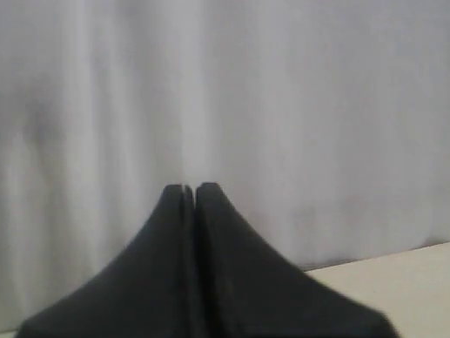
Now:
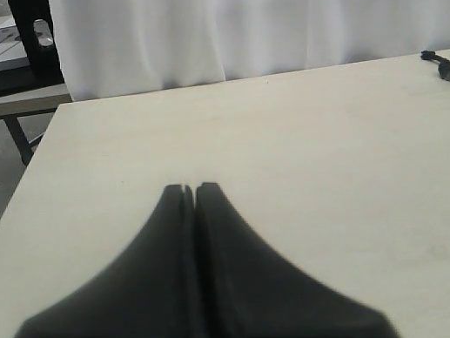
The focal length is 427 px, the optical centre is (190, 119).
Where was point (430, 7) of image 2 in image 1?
[285, 235]
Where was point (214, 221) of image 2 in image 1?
on the gripper
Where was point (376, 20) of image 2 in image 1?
hidden
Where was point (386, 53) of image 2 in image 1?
hidden
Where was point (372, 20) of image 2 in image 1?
hidden
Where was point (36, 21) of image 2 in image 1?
out of view
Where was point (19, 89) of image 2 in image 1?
out of view
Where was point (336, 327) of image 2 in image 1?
on the gripper
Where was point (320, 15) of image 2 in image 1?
hidden
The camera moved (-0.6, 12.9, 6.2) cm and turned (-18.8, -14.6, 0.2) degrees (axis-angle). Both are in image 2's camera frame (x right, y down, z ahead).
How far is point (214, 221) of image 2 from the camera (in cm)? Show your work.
Match in image 1: it moves with the camera, so can't triangulate
Depth by eye ≈ 9.2 cm
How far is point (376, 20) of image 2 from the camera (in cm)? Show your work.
Match in image 1: hidden, so can't triangulate
Depth by eye ≈ 67.0 cm
